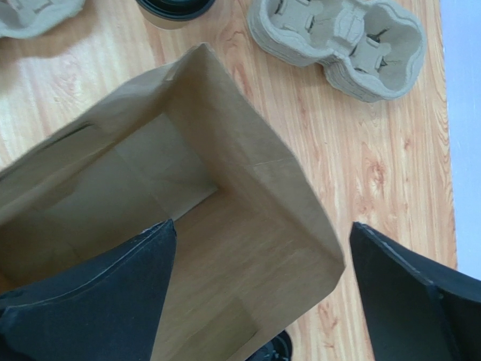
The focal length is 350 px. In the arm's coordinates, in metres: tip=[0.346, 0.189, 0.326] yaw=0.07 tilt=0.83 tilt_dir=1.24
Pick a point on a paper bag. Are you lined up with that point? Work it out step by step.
Paper bag: pixel (171, 153)
Going straight down, the gripper lands at: (170, 175)
Offset right in the image ≈ 0.002 m
Offset up in the image ≈ 0.028 m
Image right, in the arm's axes = (cos(yaw), sin(yaw)) = (cos(0.07), sin(0.07)) = (0.998, 0.070)
Image up, in the arm's axes = (-sin(yaw), cos(yaw)) = (-0.070, 0.998)
Move = offset right × image right + offset up × image up = 0.002 × (0.998, 0.070) + 0.028 × (-0.070, 0.998) = (0.000, 0.028) m
New position = tip + move = (0.346, 0.189) + (0.000, 0.028) = (0.346, 0.217) m
Distance to move = √(0.000² + 0.028²) = 0.028 m
Lined up (within 0.02 m)? 0.028 ≥ 0.02, so no
